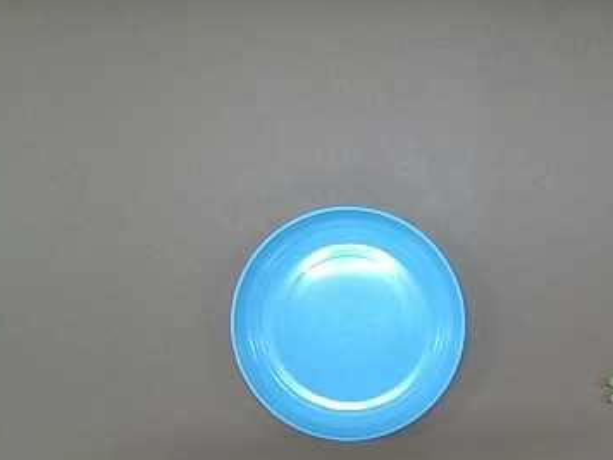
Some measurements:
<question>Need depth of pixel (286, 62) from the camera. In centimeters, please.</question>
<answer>60.6</answer>
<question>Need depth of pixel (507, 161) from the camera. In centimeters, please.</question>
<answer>57.8</answer>
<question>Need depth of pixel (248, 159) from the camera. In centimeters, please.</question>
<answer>60.3</answer>
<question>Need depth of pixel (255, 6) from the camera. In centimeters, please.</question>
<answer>61.3</answer>
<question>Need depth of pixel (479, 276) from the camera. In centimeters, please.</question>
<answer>57.2</answer>
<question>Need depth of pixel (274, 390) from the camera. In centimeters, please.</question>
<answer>57.2</answer>
